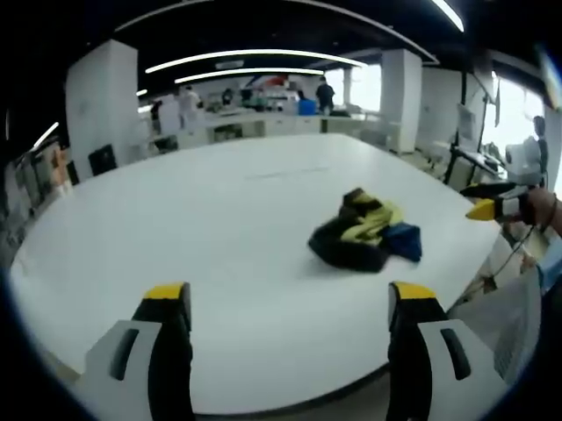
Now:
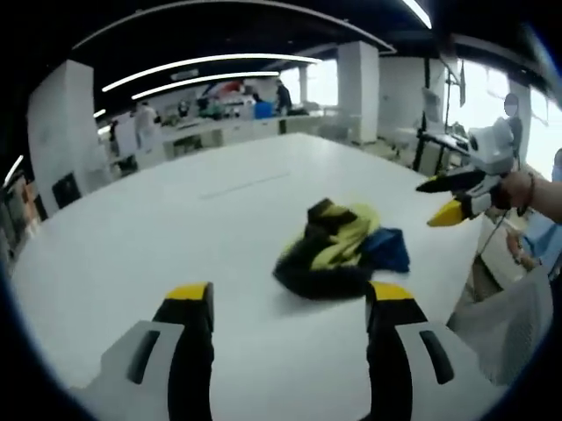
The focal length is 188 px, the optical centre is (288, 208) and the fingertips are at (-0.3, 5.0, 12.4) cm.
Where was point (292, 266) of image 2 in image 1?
[325, 236]
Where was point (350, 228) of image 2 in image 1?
[376, 214]
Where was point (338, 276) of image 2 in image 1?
[362, 251]
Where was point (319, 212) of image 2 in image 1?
[352, 198]
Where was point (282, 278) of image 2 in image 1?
[315, 245]
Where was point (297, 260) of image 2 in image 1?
[329, 232]
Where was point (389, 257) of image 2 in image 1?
[404, 245]
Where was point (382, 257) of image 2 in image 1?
[398, 244]
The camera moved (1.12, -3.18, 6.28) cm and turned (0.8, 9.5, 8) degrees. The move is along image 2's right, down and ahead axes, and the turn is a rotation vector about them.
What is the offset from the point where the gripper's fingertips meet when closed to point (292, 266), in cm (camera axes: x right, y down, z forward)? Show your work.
Same point in image 1: (325, 236)
Lens distortion: too large to triangulate
Estimated depth: about 22.7 cm
Right of the camera: about 0.5 cm
Down from the camera: about 7.4 cm
Offset = (right, down, depth) - fingertips = (0.5, 7.4, 22.7) - (-0.3, 5.0, 12.4) = (0.8, 2.4, 10.3) cm
Is that point where the fingertips would close? no
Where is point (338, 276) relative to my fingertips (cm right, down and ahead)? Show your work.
Same point in image 1: (362, 251)
Lens distortion: too large to triangulate
Estimated depth: about 22.1 cm
Right of the camera: about 6.4 cm
Down from the camera: about 8.7 cm
Offset = (right, down, depth) - fingertips = (6.4, 8.7, 22.1) - (-0.3, 5.0, 12.4) = (6.7, 3.7, 9.7) cm
Is that point where the fingertips would close? no
